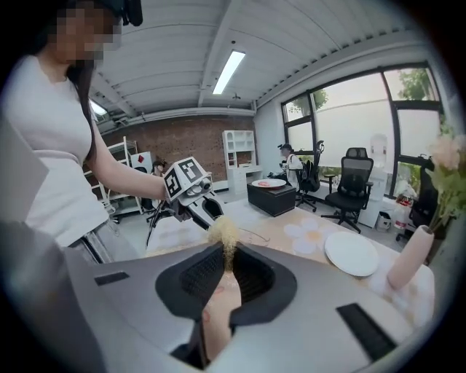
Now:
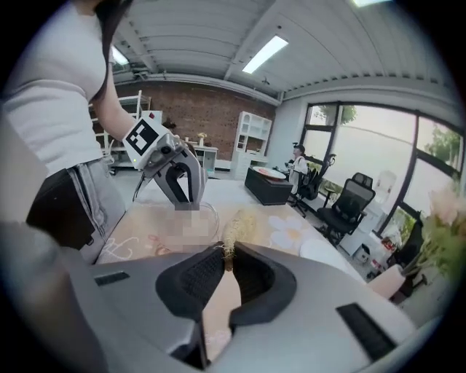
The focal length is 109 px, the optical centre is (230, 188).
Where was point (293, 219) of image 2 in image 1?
[308, 220]
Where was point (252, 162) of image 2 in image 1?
[247, 175]
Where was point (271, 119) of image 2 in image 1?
[252, 129]
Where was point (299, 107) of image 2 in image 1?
[274, 109]
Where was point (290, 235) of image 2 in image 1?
[310, 238]
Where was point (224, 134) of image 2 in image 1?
[213, 157]
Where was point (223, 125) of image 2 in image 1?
[210, 149]
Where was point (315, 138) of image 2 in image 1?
[298, 132]
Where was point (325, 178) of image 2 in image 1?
[320, 165]
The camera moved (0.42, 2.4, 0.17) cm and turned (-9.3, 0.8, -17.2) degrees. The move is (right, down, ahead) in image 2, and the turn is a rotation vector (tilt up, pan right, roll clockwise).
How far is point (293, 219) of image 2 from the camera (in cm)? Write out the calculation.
Same point in image 1: (308, 220)
Lens distortion: too large to triangulate
Depth ≈ 36.3 cm
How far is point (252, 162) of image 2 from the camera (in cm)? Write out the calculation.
Same point in image 1: (247, 175)
Lens distortion: small
With the camera's turn undone = (247, 175) rotated by (9.3, -0.8, 17.2) degrees = (252, 162)
Shift in x = 252 - 252 = 0 px, too small to triangulate
Depth ≈ 342.4 cm
